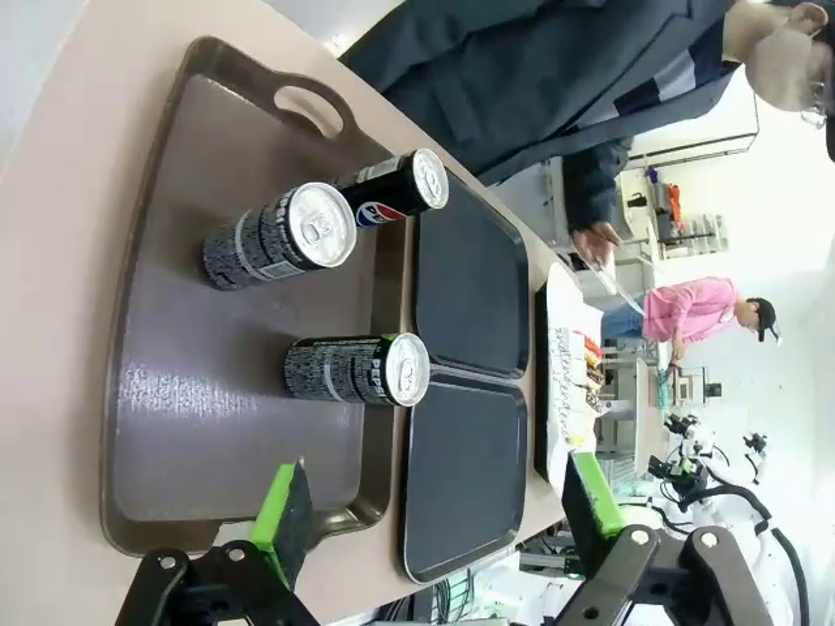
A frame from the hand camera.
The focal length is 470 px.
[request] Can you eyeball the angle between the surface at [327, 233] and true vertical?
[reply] ~86 degrees
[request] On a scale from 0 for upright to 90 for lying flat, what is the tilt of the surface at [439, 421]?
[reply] ~89 degrees
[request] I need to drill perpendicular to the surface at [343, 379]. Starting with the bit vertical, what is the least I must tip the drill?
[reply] ~86 degrees
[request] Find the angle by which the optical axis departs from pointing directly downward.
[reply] ~55 degrees
